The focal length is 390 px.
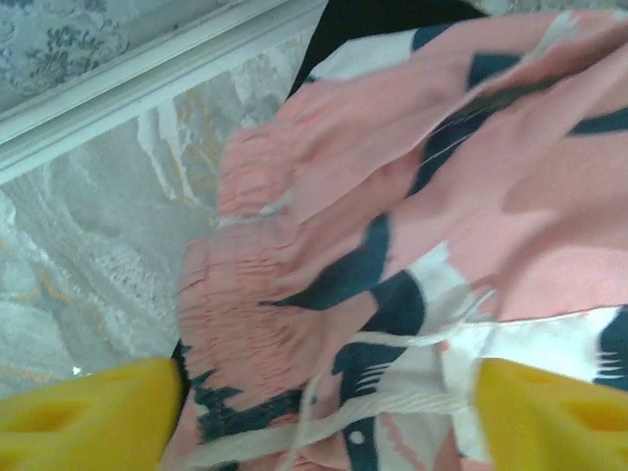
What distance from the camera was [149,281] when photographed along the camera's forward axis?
161 mm

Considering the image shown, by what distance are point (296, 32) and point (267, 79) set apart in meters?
0.028

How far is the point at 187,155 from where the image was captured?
169 mm

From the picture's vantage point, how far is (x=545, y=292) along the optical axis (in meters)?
0.116

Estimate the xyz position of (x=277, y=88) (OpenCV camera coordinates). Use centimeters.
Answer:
(-1.9, -6.8, 17.7)

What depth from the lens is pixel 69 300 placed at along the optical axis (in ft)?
0.511

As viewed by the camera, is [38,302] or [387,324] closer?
[387,324]

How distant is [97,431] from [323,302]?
0.072 m

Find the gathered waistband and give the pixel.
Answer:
(256,295)

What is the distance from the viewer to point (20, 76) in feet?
0.559

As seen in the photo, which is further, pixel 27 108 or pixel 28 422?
pixel 27 108

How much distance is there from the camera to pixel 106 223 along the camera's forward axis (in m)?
0.161

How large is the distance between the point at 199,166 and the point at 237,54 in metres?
0.056

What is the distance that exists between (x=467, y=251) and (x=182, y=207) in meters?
0.116

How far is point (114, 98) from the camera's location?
16.9 cm

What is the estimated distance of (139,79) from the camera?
171mm

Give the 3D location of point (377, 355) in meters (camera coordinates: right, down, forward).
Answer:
(0.019, 0.038, 0.123)

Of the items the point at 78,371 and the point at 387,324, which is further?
the point at 78,371
